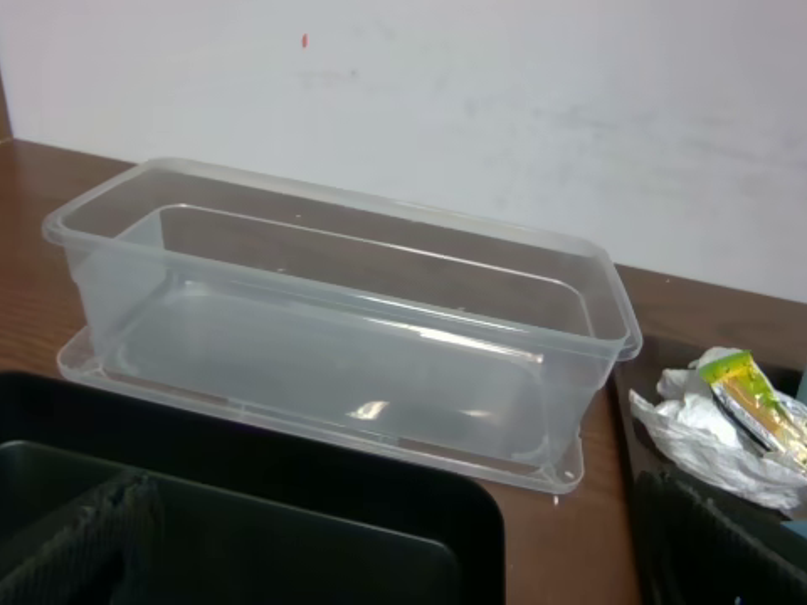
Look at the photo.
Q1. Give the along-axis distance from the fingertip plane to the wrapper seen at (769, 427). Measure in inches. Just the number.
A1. 7.6

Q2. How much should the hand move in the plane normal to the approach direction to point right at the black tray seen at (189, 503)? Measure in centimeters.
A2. left 10.2 and down 13.7

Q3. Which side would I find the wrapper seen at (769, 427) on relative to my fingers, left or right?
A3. right

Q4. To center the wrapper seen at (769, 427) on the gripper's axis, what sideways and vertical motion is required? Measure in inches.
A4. right 9.0 and down 5.5

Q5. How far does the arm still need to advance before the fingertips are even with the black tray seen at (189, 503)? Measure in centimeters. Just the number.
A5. 12.9

